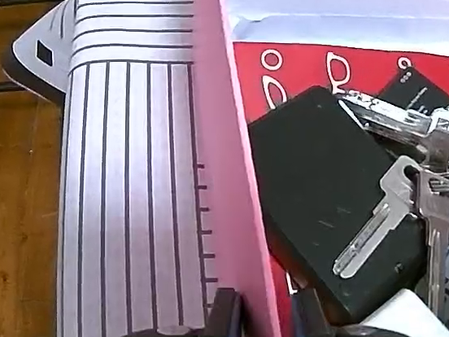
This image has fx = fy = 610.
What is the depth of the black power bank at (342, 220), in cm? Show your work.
Real size ≈ 9.0 cm
Edge pixels: (268, 112), (393, 294)
Size in pixels = √((393 − 268)² + (294 − 112)²) = 221 px
Distance = focal length × real size ÷ size in pixels = 610 × 9.0 ÷ 221 = 24.8 cm
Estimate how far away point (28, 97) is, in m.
1.101
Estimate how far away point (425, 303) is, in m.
0.226
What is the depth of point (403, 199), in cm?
24.2
